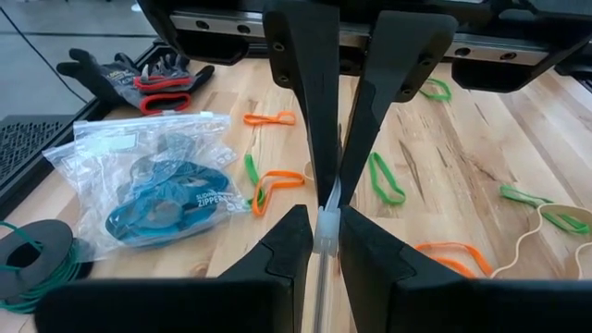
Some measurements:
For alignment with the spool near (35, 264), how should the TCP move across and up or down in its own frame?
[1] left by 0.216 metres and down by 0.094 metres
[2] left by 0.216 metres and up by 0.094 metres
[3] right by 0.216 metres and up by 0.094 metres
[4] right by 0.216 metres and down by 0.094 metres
1
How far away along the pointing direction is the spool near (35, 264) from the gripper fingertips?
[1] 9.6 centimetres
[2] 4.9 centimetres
1
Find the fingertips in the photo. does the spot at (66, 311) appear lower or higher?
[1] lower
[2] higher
1
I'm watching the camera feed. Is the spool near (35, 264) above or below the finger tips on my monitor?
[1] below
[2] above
1
